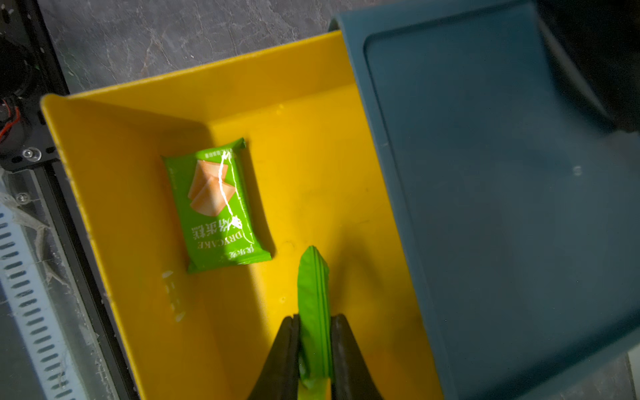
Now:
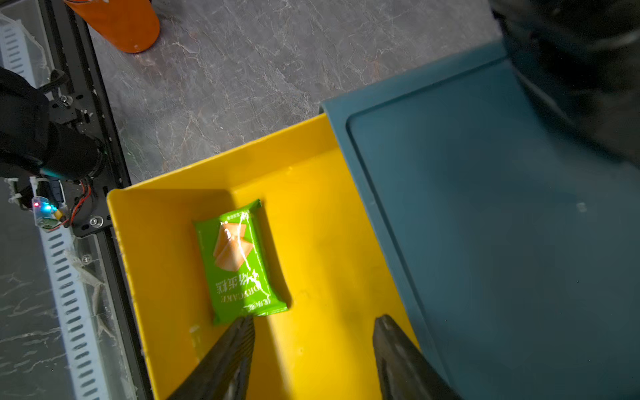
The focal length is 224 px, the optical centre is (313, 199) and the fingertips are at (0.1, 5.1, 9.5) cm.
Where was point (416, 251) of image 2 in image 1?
[424, 201]
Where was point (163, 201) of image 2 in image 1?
[122, 123]
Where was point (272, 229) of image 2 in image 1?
[257, 174]
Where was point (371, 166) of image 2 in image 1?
[388, 103]
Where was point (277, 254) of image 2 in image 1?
[261, 201]
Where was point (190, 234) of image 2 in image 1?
[159, 170]
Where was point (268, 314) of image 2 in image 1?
[250, 263]
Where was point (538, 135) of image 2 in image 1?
[545, 93]
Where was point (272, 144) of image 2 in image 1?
[265, 65]
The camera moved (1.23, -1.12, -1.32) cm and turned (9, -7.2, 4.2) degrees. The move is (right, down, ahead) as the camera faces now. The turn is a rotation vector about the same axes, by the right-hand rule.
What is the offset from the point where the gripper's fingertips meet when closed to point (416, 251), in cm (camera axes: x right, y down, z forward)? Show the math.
In image 1: (424, 201)
Lens distortion: small
Without the rotation = (424, 201) rotated by (-9, 7.2, -4.2) degrees = (464, 228)
Shift in x = 464 - 416 = 48 px
Pixels from centre = 464 - 313 = 151 px
Depth = (focal length × move right - pixels from centre × move ahead) / shift = (224 × 1.23 - 151 × (-1.32)) / 48 = (275.52 - (-199.32)) / 48 = 474.84 / 48 = 9.9 cm
Right of the camera = (x - centre x) × depth / focal length = (416 - 313) × 9.9 / 224 = 4.6 cm
Down from the camera = (y - centre y) × depth / focal length = (251 - 199) × 9.9 / 224 = 2.3 cm
Offset = (right, down, depth) - fingertips = (4.6, 2.3, 9.9) - (0.1, 5.1, 9.5) = (4.5, -2.8, 0.4) cm
Would the fingertips close on that exact spot? no
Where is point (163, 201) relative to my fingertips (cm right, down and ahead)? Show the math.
In image 1: (122, 123)
Lens distortion: small, but non-square pixels can throw off triangulation
Depth ≈ 14.8 cm
Right of the camera = (x - centre x) × depth / focal length = (163 - 313) × 14.8 / 224 = -9.9 cm
Down from the camera = (y - centre y) × depth / focal length = (201 - 199) × 14.8 / 224 = 0.1 cm
Offset = (right, down, depth) - fingertips = (-9.9, 0.1, 14.8) - (0.1, 5.1, 9.5) = (-10.0, -5.0, 5.3) cm
Would the fingertips close on that exact spot? no
